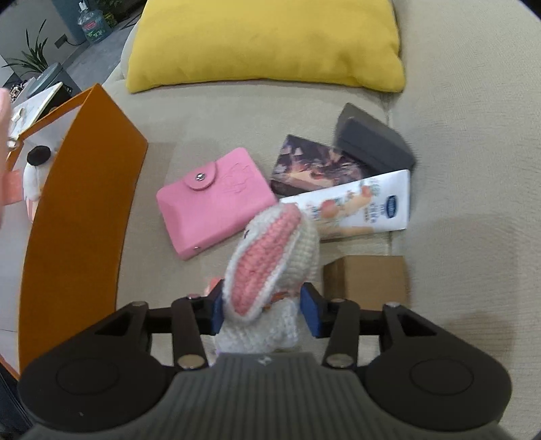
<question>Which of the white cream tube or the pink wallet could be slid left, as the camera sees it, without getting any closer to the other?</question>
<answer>the pink wallet</answer>
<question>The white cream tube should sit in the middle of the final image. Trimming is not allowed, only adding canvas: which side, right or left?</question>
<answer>right</answer>
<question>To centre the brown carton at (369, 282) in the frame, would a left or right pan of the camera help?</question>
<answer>right</answer>
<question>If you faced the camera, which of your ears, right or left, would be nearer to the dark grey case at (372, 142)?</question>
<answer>left</answer>
